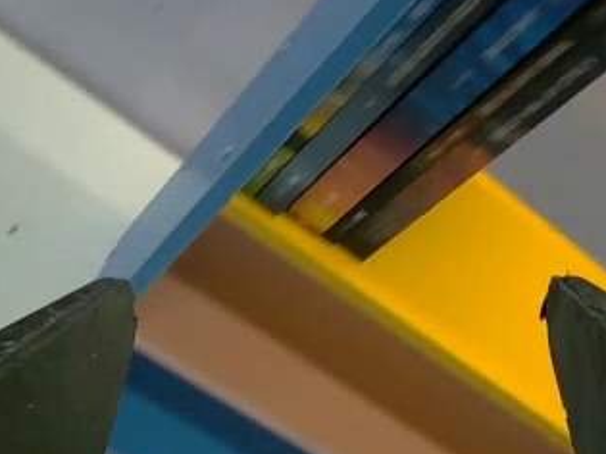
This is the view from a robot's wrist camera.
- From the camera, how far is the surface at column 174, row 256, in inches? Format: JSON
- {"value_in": 16.4}
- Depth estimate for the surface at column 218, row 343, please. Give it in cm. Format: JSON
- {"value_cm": 49.2}
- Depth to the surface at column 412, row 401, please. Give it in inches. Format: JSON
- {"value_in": 22.3}
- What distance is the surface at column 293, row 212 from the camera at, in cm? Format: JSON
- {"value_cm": 38.8}
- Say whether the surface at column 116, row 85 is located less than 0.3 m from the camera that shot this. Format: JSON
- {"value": false}
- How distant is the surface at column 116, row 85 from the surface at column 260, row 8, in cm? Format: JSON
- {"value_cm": 18.0}
